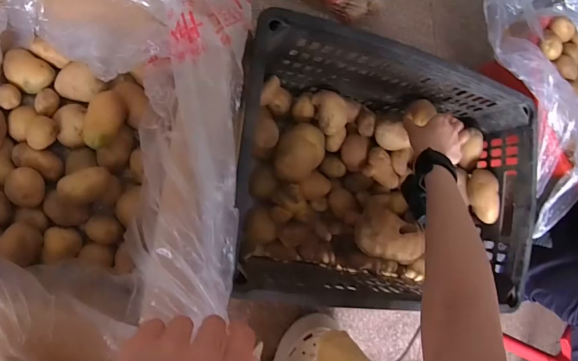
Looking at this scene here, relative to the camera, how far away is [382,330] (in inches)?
31.16

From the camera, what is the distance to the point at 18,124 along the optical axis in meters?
0.463

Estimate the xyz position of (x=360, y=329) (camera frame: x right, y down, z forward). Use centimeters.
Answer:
(15.6, 29.6, 77.5)

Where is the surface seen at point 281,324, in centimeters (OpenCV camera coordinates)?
(-0.7, 26.5, 71.8)

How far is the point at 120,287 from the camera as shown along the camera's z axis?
0.365 meters

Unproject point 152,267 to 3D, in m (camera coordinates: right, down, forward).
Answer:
(-0.128, 0.083, 0.360)

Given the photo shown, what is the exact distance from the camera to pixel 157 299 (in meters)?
0.356

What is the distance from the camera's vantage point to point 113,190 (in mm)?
498

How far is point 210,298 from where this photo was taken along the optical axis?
0.368 m

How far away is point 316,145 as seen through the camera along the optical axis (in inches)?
25.34

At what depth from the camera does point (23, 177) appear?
1.415 feet

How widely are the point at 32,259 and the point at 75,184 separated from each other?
0.128 metres

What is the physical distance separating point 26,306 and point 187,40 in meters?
0.303

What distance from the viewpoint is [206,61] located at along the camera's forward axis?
365 millimetres
